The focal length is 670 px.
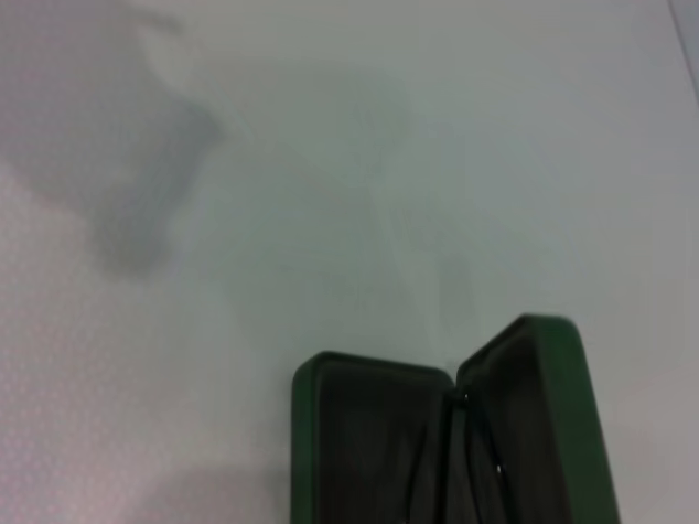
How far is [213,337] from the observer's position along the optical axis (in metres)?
0.211

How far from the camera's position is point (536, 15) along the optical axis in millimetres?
402

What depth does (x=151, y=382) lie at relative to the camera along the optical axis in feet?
0.637

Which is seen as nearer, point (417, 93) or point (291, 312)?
point (291, 312)

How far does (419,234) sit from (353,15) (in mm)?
110

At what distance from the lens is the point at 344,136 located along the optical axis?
279 millimetres

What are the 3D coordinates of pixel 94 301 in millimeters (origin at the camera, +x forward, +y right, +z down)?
(194, -73, 11)

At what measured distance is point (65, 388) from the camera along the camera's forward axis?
18.1 cm

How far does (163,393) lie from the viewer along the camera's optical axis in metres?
0.195

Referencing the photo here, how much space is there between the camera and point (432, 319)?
0.265 meters

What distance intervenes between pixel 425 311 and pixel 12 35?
172 millimetres

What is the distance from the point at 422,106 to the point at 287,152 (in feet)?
0.275

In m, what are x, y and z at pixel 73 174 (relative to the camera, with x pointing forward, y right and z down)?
(0.207, -0.084, -0.027)

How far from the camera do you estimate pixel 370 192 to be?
27.5 centimetres

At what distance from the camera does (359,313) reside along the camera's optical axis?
24.7 cm

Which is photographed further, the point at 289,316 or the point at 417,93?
the point at 417,93

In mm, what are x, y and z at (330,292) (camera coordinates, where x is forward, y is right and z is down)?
(243, -7, 11)

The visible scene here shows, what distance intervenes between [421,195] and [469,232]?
2.8 cm

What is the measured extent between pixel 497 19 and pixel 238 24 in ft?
0.560

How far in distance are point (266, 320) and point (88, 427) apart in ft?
0.214
